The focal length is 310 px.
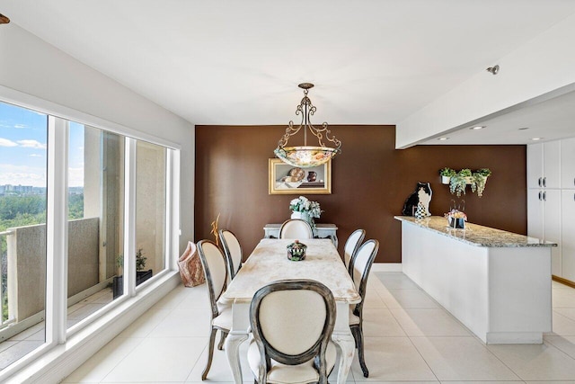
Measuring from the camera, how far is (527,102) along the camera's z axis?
81.9 inches

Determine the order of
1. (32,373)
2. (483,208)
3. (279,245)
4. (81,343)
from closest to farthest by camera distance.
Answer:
(32,373), (81,343), (279,245), (483,208)

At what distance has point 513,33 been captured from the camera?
1.95 metres

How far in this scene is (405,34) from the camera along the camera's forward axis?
200cm

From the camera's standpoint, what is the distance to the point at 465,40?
2055 millimetres

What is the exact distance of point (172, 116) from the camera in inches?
167

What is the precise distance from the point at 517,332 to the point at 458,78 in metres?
2.35

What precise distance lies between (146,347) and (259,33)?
2.73 meters

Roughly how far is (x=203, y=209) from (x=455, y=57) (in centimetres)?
404

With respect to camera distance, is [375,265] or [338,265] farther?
[375,265]

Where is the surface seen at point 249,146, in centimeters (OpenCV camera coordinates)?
(-63, -75, 502)

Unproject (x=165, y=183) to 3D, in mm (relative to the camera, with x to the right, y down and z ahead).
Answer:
(-1761, -130, 4414)

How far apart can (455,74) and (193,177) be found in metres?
3.90

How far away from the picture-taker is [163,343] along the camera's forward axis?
2.78 meters

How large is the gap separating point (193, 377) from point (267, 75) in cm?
254

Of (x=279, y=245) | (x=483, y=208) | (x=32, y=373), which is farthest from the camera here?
(x=483, y=208)

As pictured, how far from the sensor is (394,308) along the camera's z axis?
354 cm

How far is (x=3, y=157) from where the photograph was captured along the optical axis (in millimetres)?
2020

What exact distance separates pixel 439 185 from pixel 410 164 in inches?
23.1

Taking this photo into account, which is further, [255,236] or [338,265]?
[255,236]

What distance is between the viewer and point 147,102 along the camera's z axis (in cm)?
355

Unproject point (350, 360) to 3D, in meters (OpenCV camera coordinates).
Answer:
(0.38, 1.00, 1.81)

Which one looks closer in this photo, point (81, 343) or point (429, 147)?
point (81, 343)
